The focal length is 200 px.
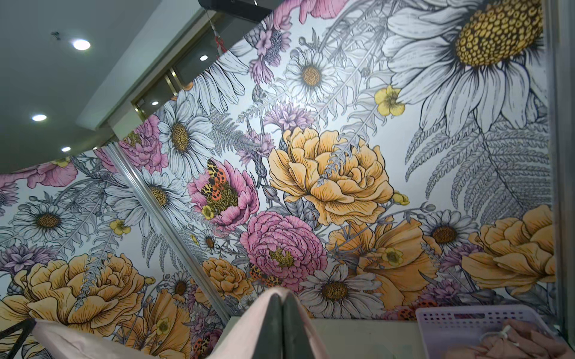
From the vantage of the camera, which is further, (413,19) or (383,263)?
(383,263)

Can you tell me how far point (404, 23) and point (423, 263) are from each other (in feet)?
1.849

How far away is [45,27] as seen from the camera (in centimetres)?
148.7

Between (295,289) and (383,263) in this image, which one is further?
(295,289)

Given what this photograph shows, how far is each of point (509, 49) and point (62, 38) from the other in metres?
2.649

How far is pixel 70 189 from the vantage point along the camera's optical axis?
68.6cm

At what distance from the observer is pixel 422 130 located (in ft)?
1.486

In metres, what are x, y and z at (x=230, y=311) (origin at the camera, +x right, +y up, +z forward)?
(-0.272, -0.601, 1.064)

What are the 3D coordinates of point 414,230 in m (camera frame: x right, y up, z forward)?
(0.362, -0.105, 0.551)

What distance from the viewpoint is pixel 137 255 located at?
806 mm

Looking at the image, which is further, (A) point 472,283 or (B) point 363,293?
(B) point 363,293

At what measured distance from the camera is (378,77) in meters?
0.442

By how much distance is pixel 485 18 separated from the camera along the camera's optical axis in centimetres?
35.4

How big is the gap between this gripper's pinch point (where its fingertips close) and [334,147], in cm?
49.1

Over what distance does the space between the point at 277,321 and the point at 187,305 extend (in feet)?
3.465

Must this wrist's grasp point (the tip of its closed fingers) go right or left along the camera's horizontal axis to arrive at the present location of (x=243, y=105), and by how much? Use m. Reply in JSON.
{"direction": "left", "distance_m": 0.112}

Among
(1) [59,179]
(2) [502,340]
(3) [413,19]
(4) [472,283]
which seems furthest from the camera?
(1) [59,179]

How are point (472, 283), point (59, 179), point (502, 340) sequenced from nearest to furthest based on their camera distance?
point (502, 340), point (472, 283), point (59, 179)

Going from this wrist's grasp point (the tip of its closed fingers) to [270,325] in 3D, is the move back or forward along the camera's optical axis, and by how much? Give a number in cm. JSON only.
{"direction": "back", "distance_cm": 2.2}

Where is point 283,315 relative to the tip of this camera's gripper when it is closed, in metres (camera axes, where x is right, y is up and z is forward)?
(0.002, 0.006, -0.017)

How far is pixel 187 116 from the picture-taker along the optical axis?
66.2 centimetres

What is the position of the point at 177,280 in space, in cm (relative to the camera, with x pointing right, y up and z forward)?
(-47.6, -38.2, 91.3)

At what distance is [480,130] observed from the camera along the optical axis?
417mm

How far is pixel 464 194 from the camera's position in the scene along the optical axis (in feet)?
1.555

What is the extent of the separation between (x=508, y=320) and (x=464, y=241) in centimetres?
21.8

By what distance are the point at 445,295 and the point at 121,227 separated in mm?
1137

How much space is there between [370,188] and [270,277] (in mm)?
540
